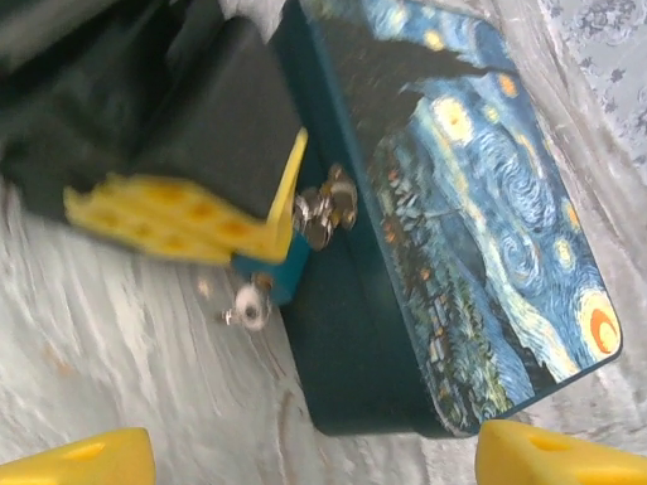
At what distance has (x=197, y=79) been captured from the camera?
10.7cm

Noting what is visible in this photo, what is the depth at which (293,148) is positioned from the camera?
0.422 feet

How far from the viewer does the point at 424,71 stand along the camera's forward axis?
0.202 m

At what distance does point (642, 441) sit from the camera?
33.6cm

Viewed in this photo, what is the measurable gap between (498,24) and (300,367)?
0.363 metres

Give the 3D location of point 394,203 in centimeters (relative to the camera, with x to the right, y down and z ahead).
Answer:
(2.3, -1.3, 16.6)

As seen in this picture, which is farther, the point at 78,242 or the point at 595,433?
the point at 595,433

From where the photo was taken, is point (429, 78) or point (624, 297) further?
point (624, 297)

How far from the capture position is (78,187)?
0.364 ft

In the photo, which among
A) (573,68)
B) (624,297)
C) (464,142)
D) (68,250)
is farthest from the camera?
(573,68)

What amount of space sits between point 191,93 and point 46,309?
104 millimetres

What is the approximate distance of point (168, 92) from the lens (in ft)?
0.345

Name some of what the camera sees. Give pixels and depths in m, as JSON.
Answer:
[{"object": "painted box", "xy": [472, 211], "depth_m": 0.188}]

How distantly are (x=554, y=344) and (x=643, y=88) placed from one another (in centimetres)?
39.8

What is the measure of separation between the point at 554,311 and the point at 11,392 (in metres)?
0.196

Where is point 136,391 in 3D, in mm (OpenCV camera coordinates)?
(-66, 53, 170)

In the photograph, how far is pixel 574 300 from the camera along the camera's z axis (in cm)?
20.7

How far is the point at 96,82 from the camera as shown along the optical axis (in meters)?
0.089
